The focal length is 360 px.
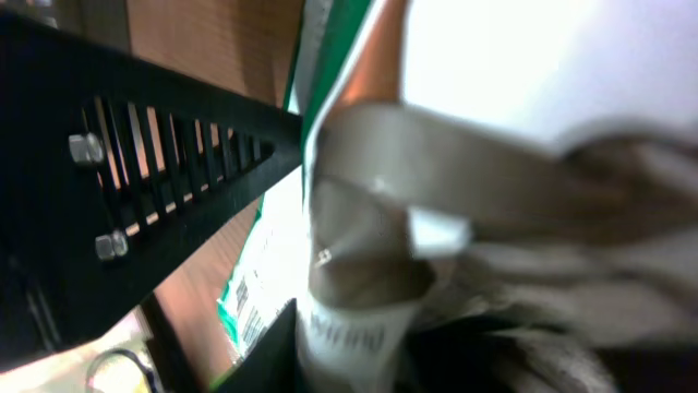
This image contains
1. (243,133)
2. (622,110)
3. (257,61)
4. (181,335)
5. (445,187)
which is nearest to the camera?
(622,110)

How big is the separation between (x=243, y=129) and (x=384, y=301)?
0.059 meters

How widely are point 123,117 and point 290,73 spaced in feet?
0.185

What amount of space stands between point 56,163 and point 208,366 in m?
0.290

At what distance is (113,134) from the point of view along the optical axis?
7.4cm

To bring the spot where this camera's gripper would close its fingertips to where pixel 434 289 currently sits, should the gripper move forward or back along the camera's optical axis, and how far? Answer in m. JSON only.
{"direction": "back", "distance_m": 0.019}

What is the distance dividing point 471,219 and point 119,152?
0.075 metres

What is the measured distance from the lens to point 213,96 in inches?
3.49

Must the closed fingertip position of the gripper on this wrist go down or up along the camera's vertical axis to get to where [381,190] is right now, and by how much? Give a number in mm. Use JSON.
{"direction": "up", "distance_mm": 36}

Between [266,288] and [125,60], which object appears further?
[266,288]

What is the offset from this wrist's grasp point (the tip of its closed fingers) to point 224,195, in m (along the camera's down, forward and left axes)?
(-0.035, 0.002, 0.033)

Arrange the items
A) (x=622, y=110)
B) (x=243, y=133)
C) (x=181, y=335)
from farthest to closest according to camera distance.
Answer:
1. (x=181, y=335)
2. (x=243, y=133)
3. (x=622, y=110)

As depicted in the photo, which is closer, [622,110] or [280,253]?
[622,110]

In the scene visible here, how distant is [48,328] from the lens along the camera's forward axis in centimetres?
6.9

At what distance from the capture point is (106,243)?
75mm

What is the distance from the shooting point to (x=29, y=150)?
61mm

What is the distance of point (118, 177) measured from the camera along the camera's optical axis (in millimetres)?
78

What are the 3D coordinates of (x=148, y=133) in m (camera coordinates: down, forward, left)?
(-0.014, 0.079, 0.044)

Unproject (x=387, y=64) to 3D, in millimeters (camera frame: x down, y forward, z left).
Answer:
(-29, 79, -9)

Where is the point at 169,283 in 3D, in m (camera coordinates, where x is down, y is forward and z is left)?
(0.090, 0.358, 0.179)

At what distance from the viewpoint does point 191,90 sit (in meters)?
0.083

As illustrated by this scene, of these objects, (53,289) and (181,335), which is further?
(181,335)

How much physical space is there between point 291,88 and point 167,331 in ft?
1.290

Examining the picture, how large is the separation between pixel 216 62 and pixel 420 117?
13.1cm

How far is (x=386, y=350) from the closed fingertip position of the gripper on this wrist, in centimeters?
2.7

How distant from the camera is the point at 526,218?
63mm

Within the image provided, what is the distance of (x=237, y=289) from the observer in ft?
0.534
